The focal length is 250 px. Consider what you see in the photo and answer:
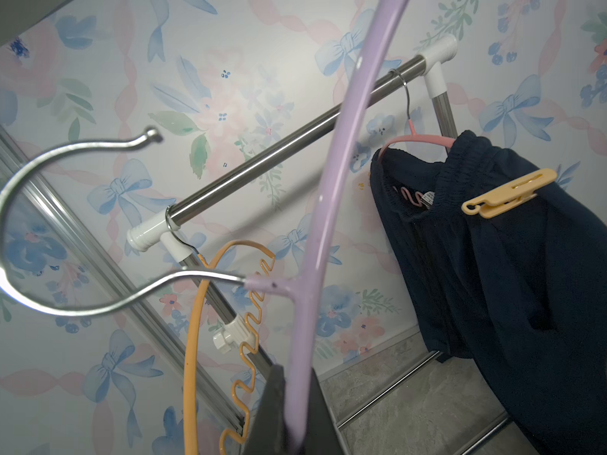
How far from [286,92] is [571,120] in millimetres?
650

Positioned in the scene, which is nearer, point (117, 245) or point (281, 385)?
point (281, 385)

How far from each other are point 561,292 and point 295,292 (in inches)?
12.20

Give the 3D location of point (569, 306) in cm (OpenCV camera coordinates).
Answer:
(25.3, 7.0, 24.6)

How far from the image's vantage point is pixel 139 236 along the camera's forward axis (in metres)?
0.28

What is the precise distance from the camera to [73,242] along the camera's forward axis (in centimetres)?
52.4

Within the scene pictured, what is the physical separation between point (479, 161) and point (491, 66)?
0.45 metres

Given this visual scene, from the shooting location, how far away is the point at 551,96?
0.58 metres

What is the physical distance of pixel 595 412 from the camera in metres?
0.27

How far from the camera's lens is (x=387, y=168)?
0.47 m

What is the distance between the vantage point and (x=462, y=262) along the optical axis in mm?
367

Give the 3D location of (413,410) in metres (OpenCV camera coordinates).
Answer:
(0.228, 0.355, 0.525)

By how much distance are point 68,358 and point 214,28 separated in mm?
613

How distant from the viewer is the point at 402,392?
56.5cm

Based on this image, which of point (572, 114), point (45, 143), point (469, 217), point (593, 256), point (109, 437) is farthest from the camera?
point (572, 114)

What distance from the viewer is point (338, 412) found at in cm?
59.7

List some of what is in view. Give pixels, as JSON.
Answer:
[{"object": "lilac hanger", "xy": [330, 190]}]

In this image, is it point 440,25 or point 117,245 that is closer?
point 440,25
